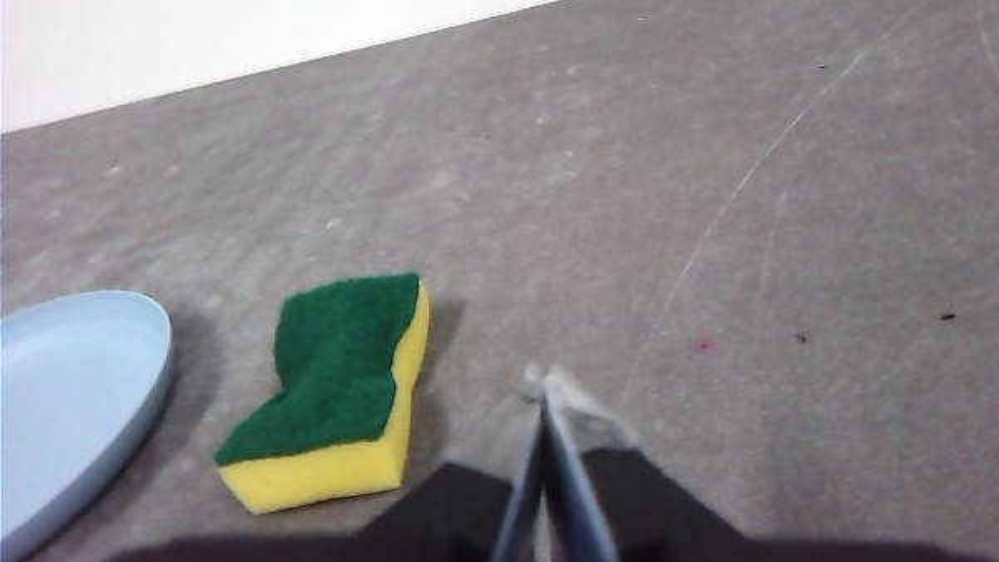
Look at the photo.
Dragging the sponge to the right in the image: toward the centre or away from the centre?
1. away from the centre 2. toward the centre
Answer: 2
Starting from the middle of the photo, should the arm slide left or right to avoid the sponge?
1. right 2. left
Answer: 1
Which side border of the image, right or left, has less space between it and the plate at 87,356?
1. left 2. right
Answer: 1
